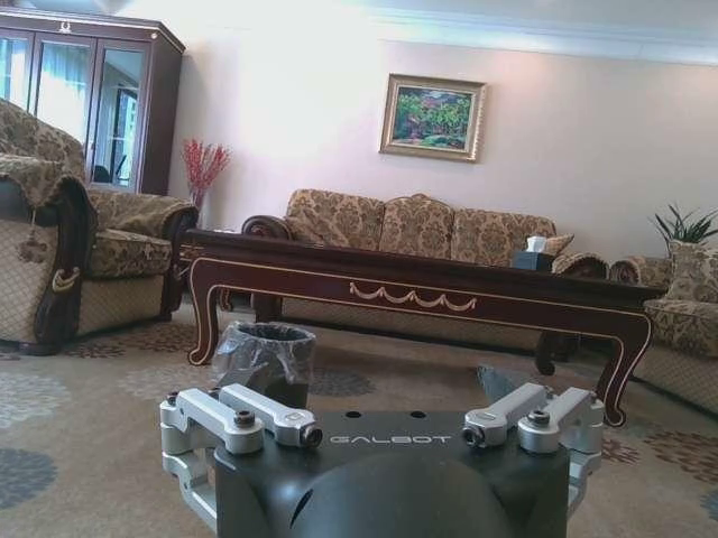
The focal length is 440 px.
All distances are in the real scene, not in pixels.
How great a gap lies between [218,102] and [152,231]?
201.4cm

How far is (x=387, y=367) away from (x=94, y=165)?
2.955m

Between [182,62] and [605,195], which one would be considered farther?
[182,62]

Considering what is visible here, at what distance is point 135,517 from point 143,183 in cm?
319.0

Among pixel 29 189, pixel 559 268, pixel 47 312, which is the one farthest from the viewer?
pixel 559 268

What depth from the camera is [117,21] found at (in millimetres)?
3335

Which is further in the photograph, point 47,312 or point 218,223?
point 218,223

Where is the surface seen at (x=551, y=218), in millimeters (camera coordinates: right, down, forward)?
(1601, -439, 3544)

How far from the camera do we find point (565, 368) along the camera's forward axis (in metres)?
2.450

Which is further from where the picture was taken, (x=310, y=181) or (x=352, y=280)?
(x=310, y=181)

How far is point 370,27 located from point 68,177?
302.7cm

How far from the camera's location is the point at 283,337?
1261 mm

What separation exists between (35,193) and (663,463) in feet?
6.751

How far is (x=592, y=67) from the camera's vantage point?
350.1 centimetres

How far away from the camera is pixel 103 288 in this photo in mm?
1791

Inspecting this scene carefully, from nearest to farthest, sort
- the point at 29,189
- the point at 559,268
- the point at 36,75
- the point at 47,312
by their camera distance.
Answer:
the point at 29,189 → the point at 47,312 → the point at 559,268 → the point at 36,75

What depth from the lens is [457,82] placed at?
356.2 centimetres

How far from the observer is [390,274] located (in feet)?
5.189

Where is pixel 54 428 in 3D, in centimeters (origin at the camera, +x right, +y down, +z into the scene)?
(-69.8, 36.6, 101.5)

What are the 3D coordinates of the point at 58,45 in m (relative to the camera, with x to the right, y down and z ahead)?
(-2.328, -1.795, 3.438)

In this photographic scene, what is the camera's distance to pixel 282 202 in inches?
147.10

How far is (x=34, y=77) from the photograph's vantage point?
3451 millimetres

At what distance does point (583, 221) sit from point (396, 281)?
2.617 meters
